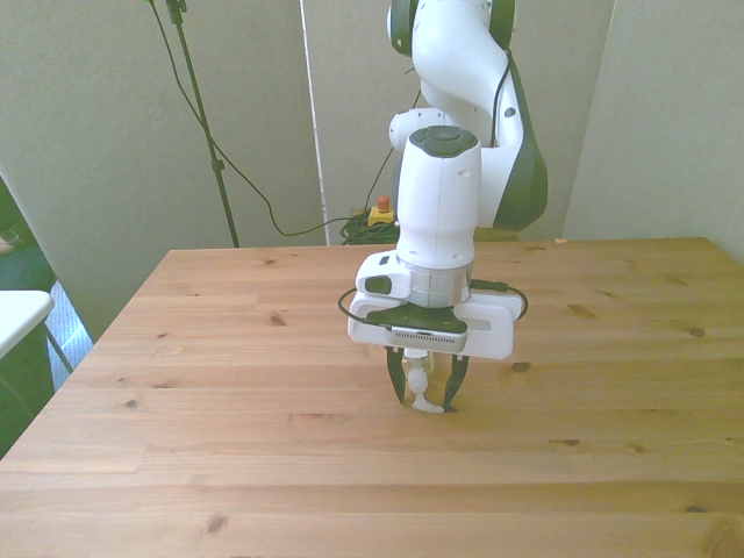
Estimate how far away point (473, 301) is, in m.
0.515
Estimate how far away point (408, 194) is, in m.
0.457
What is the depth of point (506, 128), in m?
0.563
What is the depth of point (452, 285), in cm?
48.9
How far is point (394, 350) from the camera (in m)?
0.577
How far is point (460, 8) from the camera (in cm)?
60.3
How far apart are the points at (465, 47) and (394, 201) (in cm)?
23.9
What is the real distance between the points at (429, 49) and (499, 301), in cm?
35.3
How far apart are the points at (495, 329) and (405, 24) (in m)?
0.525
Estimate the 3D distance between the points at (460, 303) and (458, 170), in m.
0.158
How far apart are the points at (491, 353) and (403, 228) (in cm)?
18.7
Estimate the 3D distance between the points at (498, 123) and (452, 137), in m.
0.173
